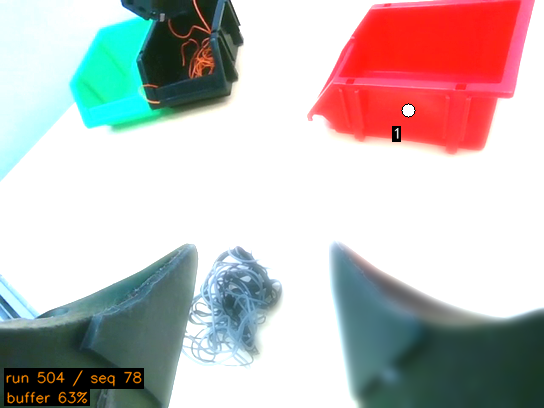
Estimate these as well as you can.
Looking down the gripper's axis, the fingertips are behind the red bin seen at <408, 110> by 17.4 centimetres.
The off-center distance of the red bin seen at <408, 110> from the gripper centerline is 12.6 centimetres to the right.
